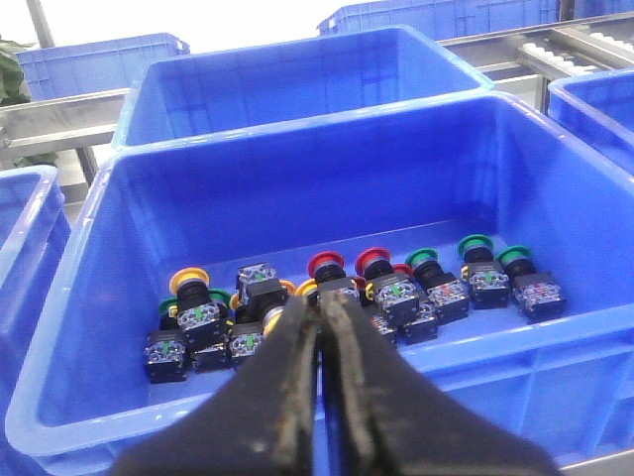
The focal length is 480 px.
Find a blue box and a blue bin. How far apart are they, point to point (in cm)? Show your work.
Blue box: pixel (196, 94), depth ≈ 79.0 cm
Blue bin: pixel (34, 225), depth ≈ 40.6 cm
Gap in the image plane ≈ 20.8 cm
Depth gap = 79.0 - 40.6 = 38.4 cm
Total distance = √(gap in the image plane² + depth gap²) = √(20.8² + 38.4²) = 43.7 cm
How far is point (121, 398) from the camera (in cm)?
37.4
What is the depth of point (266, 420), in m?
0.06
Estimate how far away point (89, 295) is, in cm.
35.4
